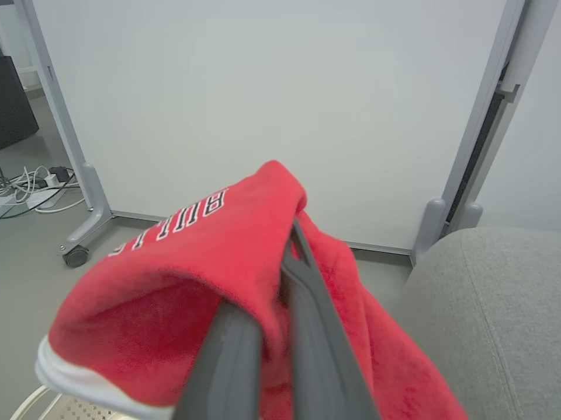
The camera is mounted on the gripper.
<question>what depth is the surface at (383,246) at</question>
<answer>approximately 30.6 in</answer>
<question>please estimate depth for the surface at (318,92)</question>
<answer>approximately 23.2 in</answer>
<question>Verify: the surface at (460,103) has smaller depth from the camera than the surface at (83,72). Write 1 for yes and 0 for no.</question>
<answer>1</answer>
